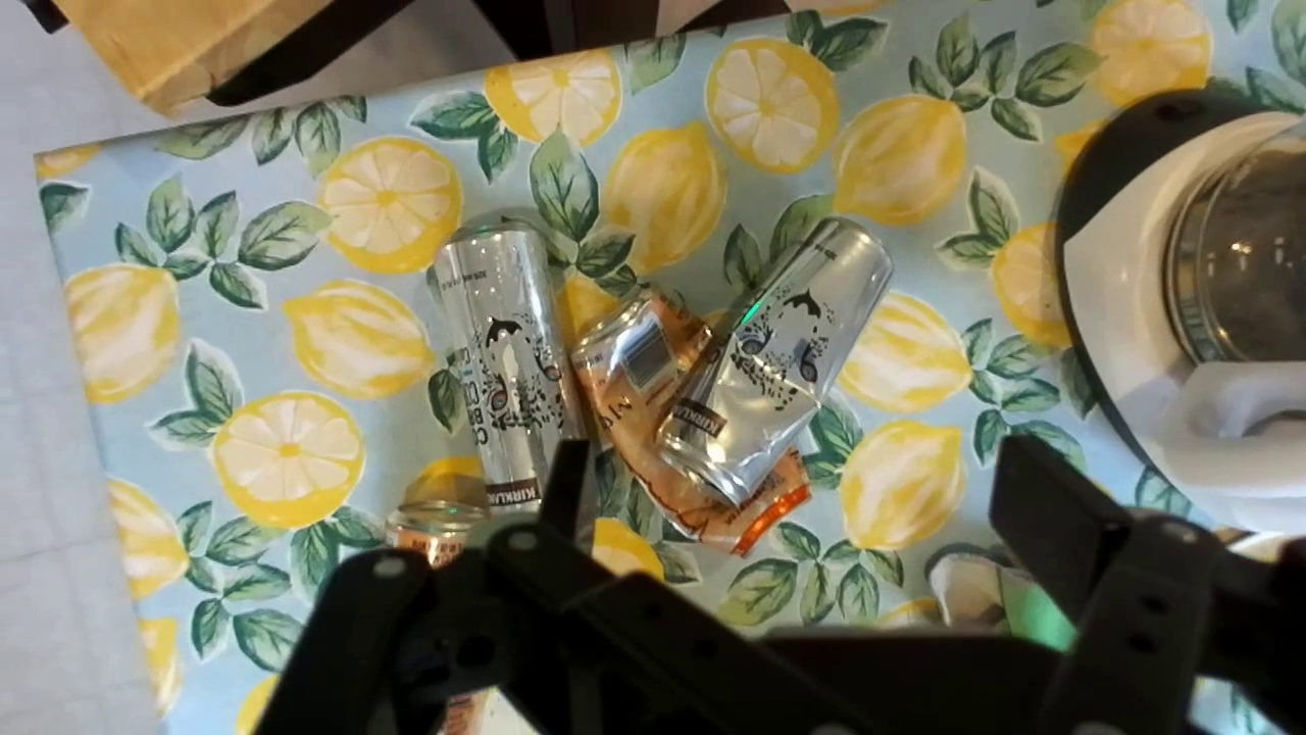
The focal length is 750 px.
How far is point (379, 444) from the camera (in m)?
0.418
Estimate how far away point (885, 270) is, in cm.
38.0
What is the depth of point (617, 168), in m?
0.428
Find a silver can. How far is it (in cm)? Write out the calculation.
Location: (759, 384)
Edges: (691, 476), (870, 235)
Span in the image = sqrt((870 - 691)^2 + (476 - 235)^2) = 300 px
True span ≈ 15.0 cm
Distance from the camera = focal length * true span / span in the image = 750 * 15.0 / 300 = 37.5 cm
